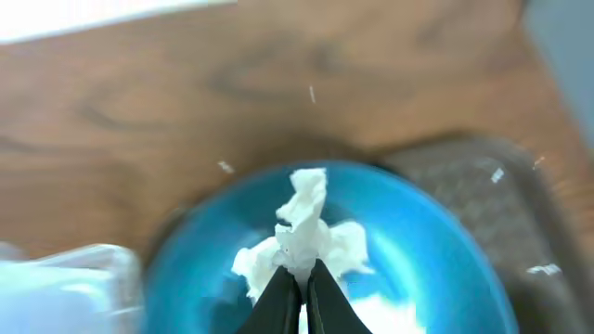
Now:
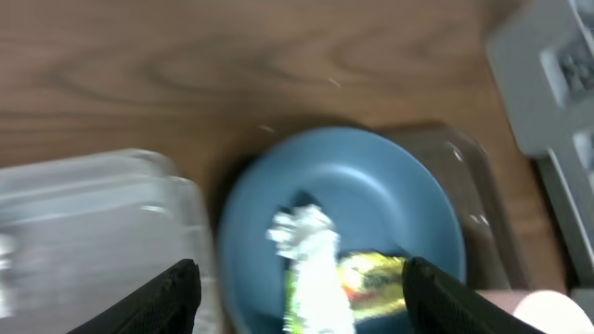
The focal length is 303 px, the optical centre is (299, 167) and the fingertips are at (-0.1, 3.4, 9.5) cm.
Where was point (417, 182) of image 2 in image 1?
[429, 228]
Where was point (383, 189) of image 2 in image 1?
[385, 241]
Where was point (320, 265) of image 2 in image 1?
out of view
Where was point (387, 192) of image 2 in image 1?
[391, 245]
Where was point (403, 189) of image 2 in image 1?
[412, 241]
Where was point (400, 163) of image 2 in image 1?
[401, 204]
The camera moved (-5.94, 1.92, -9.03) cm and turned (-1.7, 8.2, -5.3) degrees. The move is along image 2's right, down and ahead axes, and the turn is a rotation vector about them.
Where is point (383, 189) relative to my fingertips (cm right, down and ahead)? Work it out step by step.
Same point in image 1: (385, 241)
Lens distortion: small
Corrected for the turn = (385, 241) rotated by (1.7, -8.2, 5.3) degrees = (333, 235)
Shift in x = 333 − 383 = -50 px
Pixels from centre = 333 − 299 = 34 px
Depth = (focal length × move right − pixels from centre × move ahead) ÷ shift = (303 × (-5.94) − 34 × (-9.03)) ÷ (-50) = (-1799.82 − (-307.02)) ÷ (-50) = -1492.8 ÷ (-50) = 29.9 cm
Right of the camera = (x − centre x) × depth ÷ focal length = (383 − 299) × 29.9 ÷ 303 = 8.3 cm
Down from the camera = (y − centre y) × depth ÷ focal length = (189 − 167) × 29.9 ÷ 303 = 2.2 cm
Offset = (right, down, depth) − fingertips = (8.3, 2.2, 29.9) − (-0.1, 3.4, 9.5) = (8.4, -1.2, 20.4) cm
If I closed now, would that point be between the fingertips? no
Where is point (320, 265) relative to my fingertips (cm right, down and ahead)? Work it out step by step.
Same point in image 1: out of view, so can't triangulate
Depth ≈ 25.0 cm
Right of the camera = (x − centre x) × depth ÷ focal length = (320 − 299) × 25.0 ÷ 303 = 1.7 cm
Down from the camera = (y − centre y) × depth ÷ focal length = (265 − 167) × 25.0 ÷ 303 = 8.1 cm
Offset = (right, down, depth) − fingertips = (1.7, 8.1, 25.0) − (-0.1, 3.4, 9.5) = (1.8, 4.7, 15.5) cm
If I closed now, would that point be between the fingertips? no
